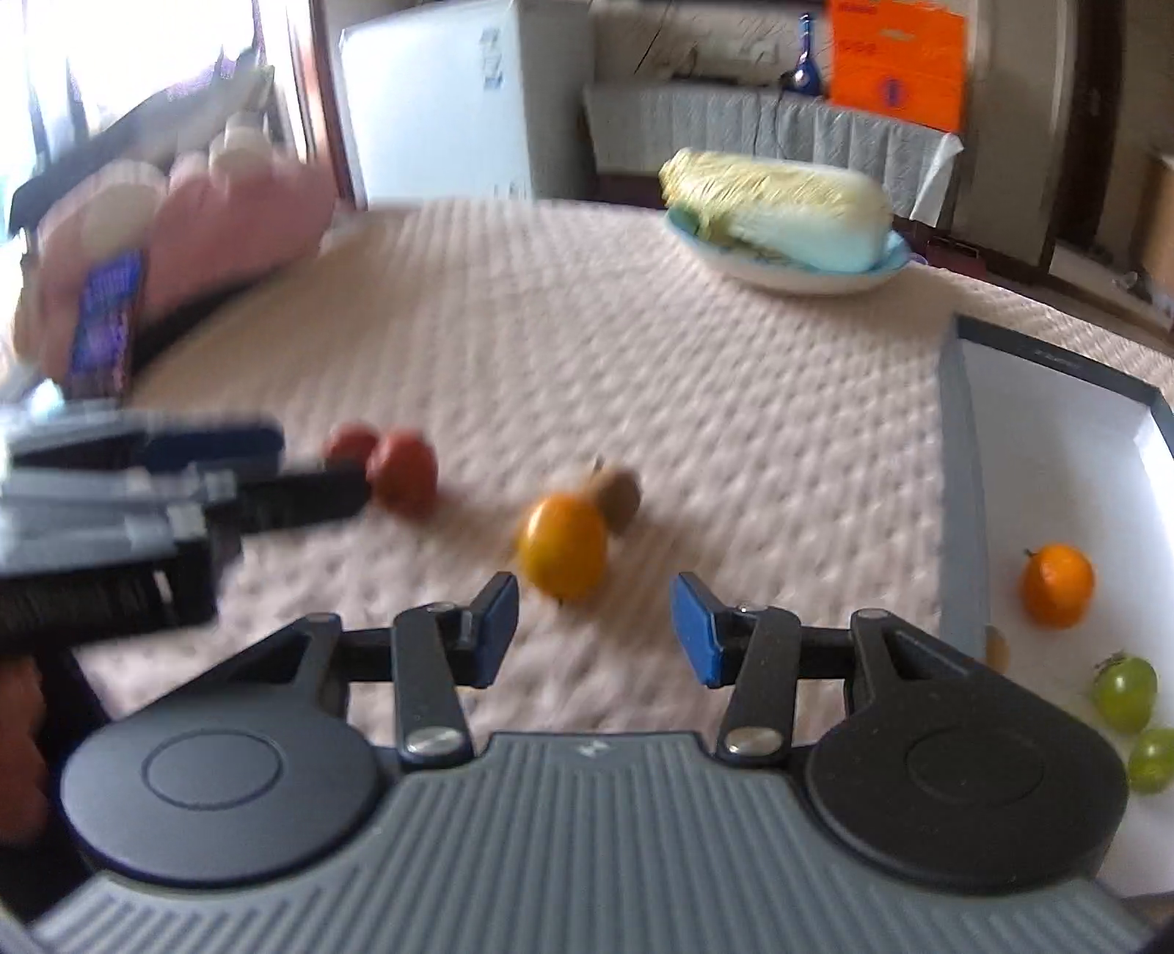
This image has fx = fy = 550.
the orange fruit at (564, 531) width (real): 3.1 cm.
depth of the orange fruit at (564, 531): 18.4 cm.
